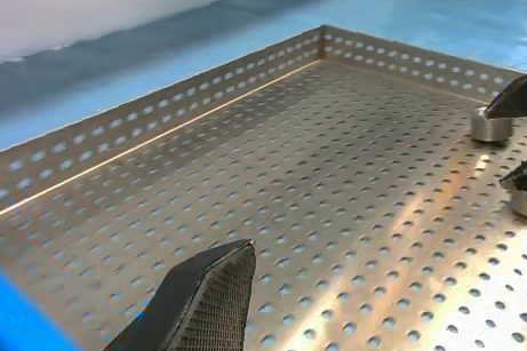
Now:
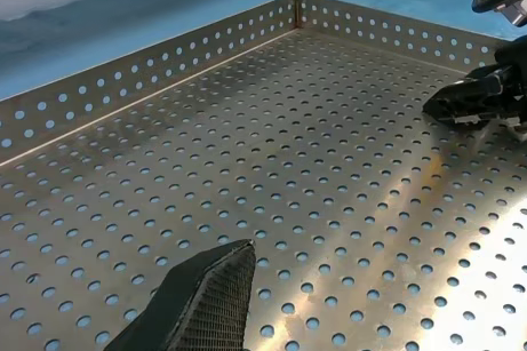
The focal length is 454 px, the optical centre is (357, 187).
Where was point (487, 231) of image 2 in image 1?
[505, 248]
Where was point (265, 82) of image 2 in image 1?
[294, 110]
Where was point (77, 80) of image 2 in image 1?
[127, 107]
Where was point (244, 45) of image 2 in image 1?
[272, 74]
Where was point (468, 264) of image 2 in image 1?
[487, 278]
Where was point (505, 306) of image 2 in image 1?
[523, 315]
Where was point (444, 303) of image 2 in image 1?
[466, 312]
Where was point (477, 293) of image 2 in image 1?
[496, 303]
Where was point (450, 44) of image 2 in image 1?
[466, 74]
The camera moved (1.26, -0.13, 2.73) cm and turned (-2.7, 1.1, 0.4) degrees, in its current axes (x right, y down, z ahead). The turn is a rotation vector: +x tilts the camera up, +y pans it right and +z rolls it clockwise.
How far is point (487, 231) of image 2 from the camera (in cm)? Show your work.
In image 1: (505, 248)
Lens distortion: small
Without the rotation = (505, 248) rotated by (2.7, -1.1, -0.4) degrees = (495, 225)
Disparity in x = 495 - 487 = 8 px, too small to triangulate
Estimated depth: about 26.9 cm
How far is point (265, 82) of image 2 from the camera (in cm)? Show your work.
In image 1: (294, 110)
Lens distortion: small
Without the rotation = (294, 110) rotated by (2.7, -1.1, -0.4) degrees = (284, 88)
Disparity in x = 284 - 265 = 19 px
Pixels from centre = 284 - 357 = -73 px
Depth = (focal length * move right - pixels from centre * move ahead) / disparity = (454 * 1.26 - (-73) * 2.73) / 19 = (572.04 - (-199.29)) / 19 = 771.33 / 19 = 40.6 cm
